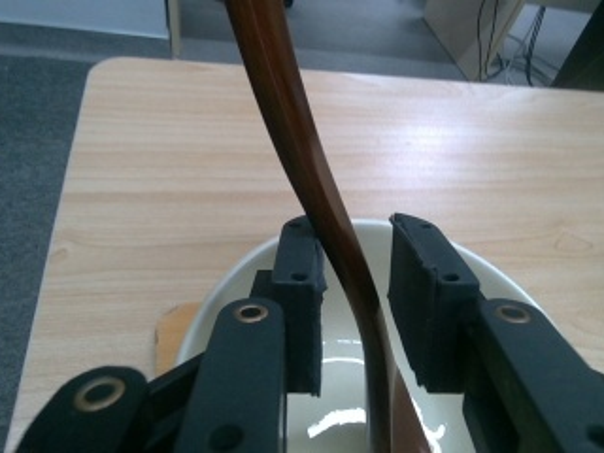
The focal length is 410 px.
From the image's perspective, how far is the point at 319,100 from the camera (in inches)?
12.20

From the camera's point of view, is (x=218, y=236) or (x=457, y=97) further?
(x=457, y=97)

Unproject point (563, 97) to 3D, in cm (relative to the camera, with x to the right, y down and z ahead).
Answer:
(25.7, -12.7, 39.2)

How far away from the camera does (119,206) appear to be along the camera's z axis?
21.5 centimetres

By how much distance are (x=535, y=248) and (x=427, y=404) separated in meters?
0.138

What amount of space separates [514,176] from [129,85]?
0.279 meters

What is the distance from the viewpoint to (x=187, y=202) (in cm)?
22.5

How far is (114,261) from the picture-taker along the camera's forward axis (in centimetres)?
19.4

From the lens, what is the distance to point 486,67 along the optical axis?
61.99 inches

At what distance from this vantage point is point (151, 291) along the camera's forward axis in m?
0.188

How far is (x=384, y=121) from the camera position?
12.11 inches

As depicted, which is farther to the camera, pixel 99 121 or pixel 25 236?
pixel 25 236

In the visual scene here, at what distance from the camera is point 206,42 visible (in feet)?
4.751

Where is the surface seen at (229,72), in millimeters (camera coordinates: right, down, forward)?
(-55, -116, 311)

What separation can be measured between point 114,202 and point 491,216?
0.227 metres

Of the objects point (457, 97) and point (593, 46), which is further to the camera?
point (593, 46)

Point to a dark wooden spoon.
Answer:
[306,178]

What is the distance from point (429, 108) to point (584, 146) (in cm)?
14.1
